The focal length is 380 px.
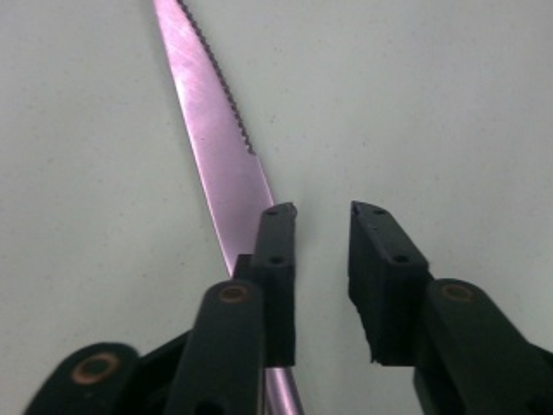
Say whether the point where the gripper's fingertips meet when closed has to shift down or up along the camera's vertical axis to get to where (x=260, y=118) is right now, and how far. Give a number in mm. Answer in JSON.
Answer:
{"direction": "up", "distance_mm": 41}

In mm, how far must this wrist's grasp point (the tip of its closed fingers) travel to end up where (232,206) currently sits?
35

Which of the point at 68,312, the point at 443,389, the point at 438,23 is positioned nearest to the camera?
the point at 443,389

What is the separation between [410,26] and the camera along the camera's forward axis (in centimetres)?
14.9

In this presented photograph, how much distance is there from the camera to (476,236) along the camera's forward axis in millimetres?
144

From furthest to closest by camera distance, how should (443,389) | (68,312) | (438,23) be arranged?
(438,23), (68,312), (443,389)

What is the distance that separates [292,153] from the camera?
14.0 centimetres

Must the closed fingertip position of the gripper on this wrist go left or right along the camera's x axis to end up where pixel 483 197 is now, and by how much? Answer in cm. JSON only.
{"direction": "right", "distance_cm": 6.8}

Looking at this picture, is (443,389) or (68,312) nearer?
(443,389)

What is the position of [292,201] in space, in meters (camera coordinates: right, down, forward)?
(0.006, -0.002, 0.138)

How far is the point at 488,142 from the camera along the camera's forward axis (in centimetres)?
14.8

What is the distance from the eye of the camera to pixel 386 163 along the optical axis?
143 mm

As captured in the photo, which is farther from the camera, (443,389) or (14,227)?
(14,227)

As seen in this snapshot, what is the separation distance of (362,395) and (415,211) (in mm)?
71

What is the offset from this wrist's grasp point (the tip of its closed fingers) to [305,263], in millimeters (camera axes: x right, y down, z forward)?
(-4, 13, 24)

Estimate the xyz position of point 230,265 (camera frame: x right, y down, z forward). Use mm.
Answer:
(-15, 20, 128)

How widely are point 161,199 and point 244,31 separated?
70 millimetres

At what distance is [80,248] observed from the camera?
13.0 cm

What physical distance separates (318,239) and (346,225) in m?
0.01

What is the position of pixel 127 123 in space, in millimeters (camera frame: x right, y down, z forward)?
(-53, -30, 135)

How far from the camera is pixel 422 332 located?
0.07 meters

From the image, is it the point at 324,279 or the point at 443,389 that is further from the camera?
the point at 324,279

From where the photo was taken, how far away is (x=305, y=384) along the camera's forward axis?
133 mm

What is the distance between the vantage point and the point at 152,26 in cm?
13.9

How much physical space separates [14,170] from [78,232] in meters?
0.03

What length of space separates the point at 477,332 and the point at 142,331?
0.11 meters
